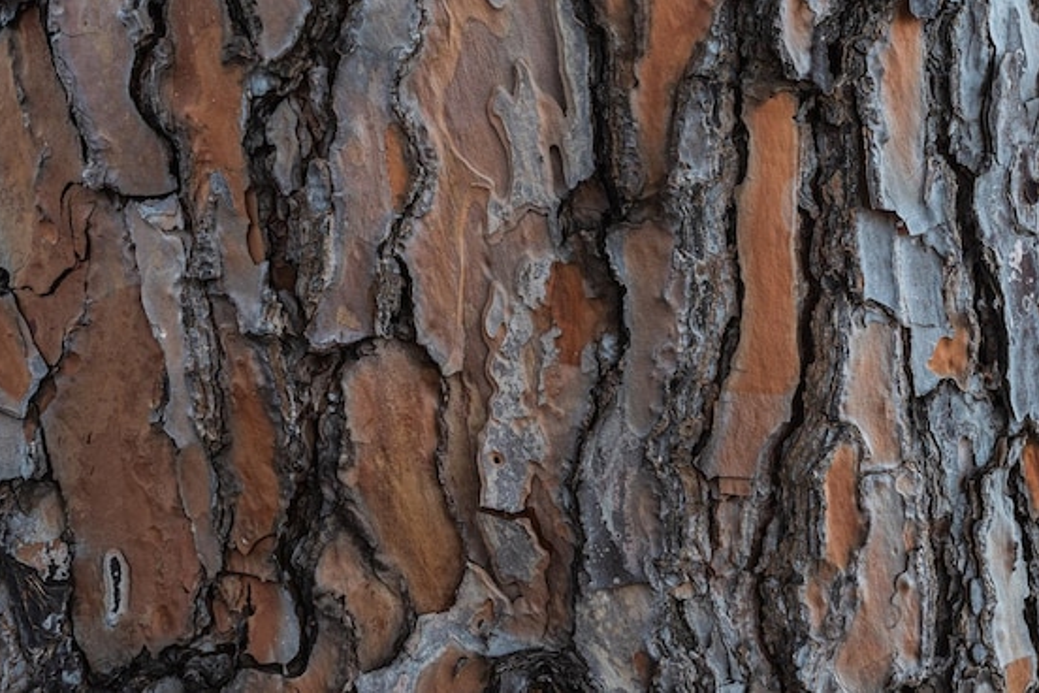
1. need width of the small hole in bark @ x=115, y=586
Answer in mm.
Around 8 mm, I'd say.
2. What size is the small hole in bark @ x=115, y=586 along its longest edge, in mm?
I'd guess 28 mm.
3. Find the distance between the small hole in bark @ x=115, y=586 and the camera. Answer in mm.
About 664 mm from the camera.
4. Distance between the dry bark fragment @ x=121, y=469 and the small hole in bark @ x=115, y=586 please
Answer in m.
It's about 0.043 m.
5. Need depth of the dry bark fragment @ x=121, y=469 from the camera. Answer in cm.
Depth: 66.1 cm.
